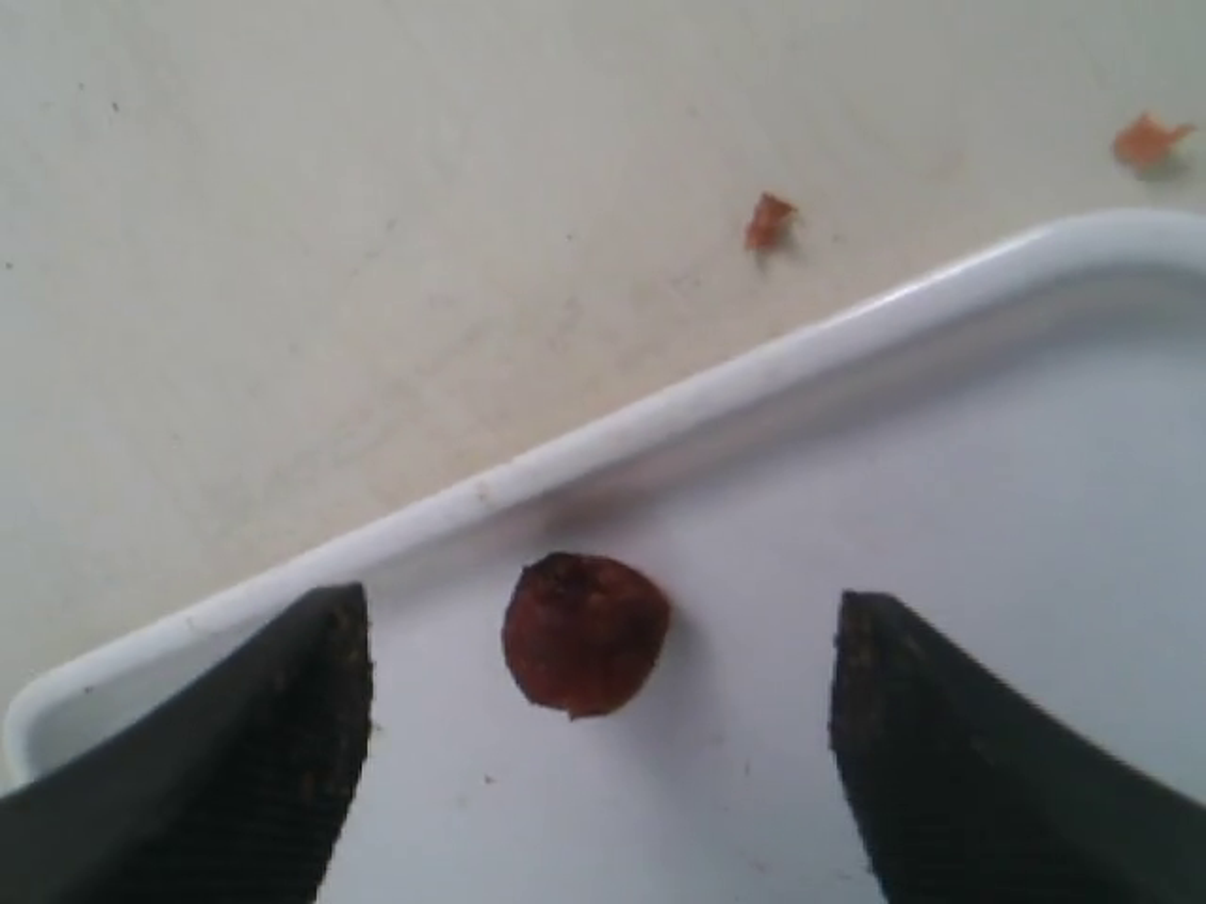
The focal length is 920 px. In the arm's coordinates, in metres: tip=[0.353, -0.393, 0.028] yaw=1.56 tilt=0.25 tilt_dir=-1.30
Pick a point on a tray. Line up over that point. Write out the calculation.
Tray: at (977, 447)
Spot straight below the gripper: (661, 518)
Offset right in the image ≈ 0.045 m
Offset up in the image ≈ 0.018 m
Image right, in the arm's axes = (cos(yaw), sin(yaw)) = (cos(1.56), sin(1.56)) = (0.011, 1.000)
Image up, in the arm's axes = (-sin(yaw), cos(yaw)) = (-1.000, 0.011)
Move = offset right × image right + offset up × image up = 0.045 × (0.011, 1.000) + 0.018 × (-1.000, 0.011) = (-0.018, 0.045) m
Target = tip + move = (0.353, -0.393) + (-0.018, 0.045) = (0.335, -0.348) m
Length of the move = √((-0.018)² + 0.045²) = 0.048 m
Already lined up (within 0.02 m)? 0.048 ≥ 0.02, so no
